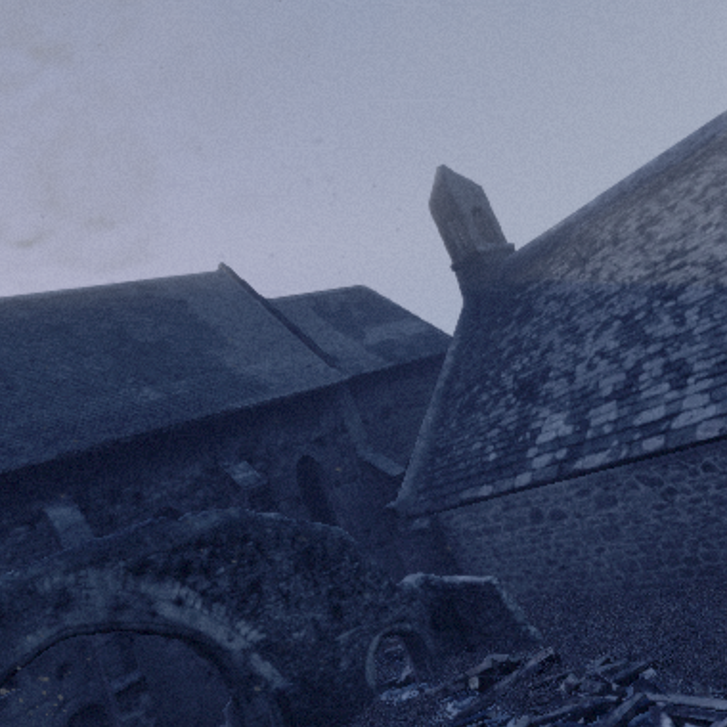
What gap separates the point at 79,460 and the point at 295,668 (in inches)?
284

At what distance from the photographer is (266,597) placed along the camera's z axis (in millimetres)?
10685

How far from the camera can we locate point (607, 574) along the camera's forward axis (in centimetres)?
1246

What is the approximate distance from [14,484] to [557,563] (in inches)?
473

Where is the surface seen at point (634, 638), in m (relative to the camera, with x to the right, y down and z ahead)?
(4.36, 4.47, 10.09)

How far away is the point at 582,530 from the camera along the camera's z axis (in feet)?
41.7

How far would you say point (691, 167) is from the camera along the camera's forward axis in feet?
49.9

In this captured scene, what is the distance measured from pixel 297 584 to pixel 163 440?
6144mm

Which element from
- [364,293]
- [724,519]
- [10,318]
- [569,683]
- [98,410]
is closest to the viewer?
[569,683]

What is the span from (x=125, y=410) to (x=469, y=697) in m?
10.4

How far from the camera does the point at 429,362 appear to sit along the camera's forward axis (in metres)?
22.1

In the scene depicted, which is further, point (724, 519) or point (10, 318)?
point (10, 318)

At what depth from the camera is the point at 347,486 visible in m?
17.9

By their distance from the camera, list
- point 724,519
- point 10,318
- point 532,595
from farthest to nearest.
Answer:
point 10,318 → point 532,595 → point 724,519

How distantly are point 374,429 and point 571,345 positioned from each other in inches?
279

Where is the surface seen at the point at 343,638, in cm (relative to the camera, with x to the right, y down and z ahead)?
(-39, 507, 1113)

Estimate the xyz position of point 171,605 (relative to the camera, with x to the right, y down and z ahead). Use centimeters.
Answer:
(-320, 402, 986)

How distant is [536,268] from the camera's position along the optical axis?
18.4m

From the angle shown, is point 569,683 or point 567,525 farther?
point 567,525

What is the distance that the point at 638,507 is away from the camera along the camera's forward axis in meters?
11.7

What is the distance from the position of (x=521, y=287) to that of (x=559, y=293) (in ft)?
6.70

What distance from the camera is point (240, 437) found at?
16546 mm
